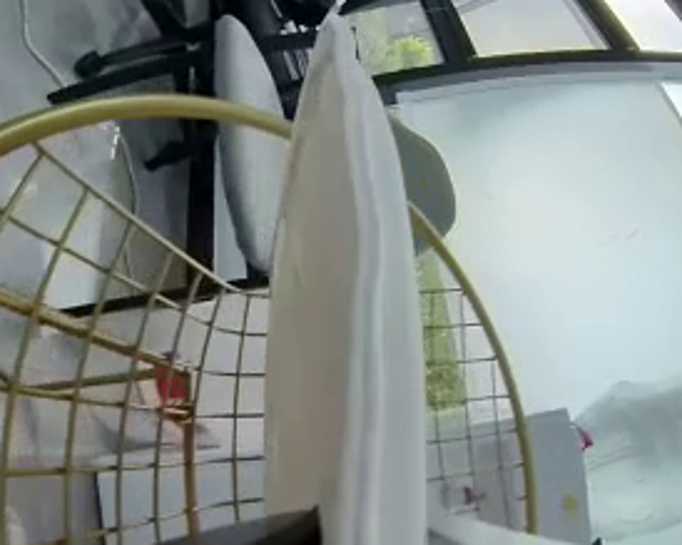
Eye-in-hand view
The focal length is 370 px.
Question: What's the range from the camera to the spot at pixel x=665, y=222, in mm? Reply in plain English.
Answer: Looking through the camera, the spot at pixel x=665, y=222 is about 1139 mm away.

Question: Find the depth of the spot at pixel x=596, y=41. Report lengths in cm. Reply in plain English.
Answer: The range from the camera to the spot at pixel x=596, y=41 is 148.5 cm.

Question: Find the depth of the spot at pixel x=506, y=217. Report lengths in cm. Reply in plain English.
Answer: Along the camera's viewing axis, the spot at pixel x=506, y=217 is 129.0 cm out.

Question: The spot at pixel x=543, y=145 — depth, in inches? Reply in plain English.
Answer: From the viewpoint of this photo, the spot at pixel x=543, y=145 is 53.2 in away.

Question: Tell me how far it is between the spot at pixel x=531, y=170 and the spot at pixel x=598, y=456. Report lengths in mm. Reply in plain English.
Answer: In the real scene, the spot at pixel x=531, y=170 and the spot at pixel x=598, y=456 are separated by 1135 mm, point to point.

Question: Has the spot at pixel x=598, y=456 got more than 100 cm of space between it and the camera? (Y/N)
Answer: N

